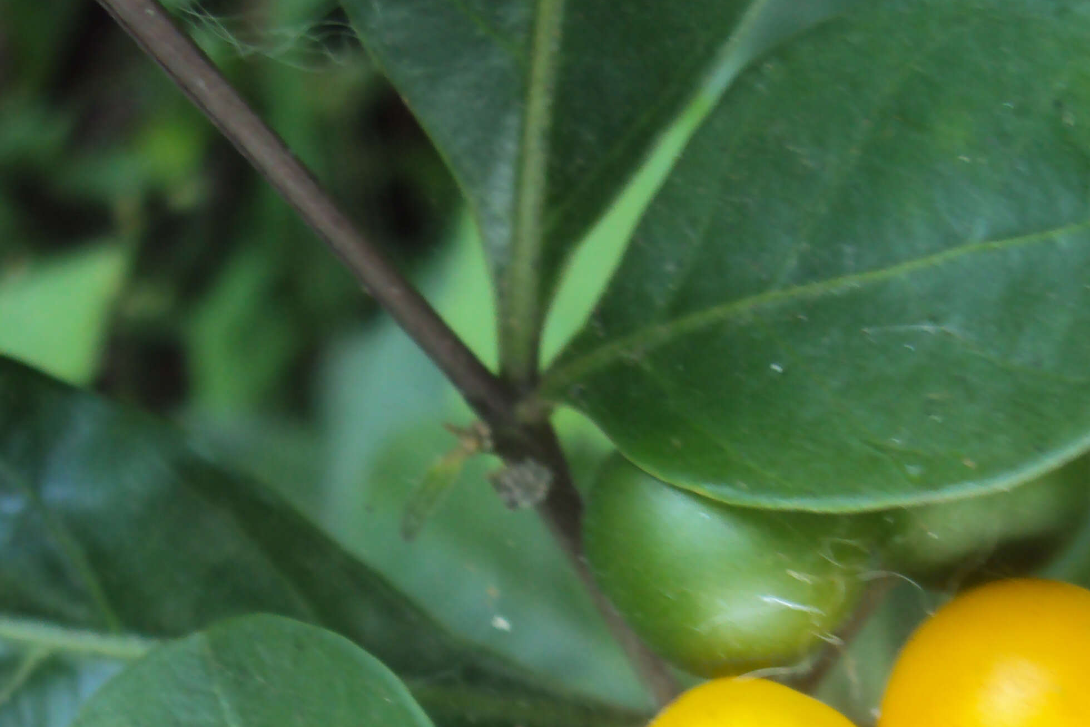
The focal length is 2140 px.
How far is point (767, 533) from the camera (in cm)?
8.7
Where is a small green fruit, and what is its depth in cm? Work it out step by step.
Location: (719, 573)
Opposite edges: (583, 531), (849, 612)
Size in pixels = √((849 − 583)² + (612 − 531)²) = 278 px
True size ≈ 1.1 cm
Depth = focal length × true size / size in pixels = 2140 × 1.1 / 278 = 8.5 cm
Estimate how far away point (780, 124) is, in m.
0.086
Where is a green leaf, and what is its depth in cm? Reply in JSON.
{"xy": [918, 261], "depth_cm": 8.3}
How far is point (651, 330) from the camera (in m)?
0.090
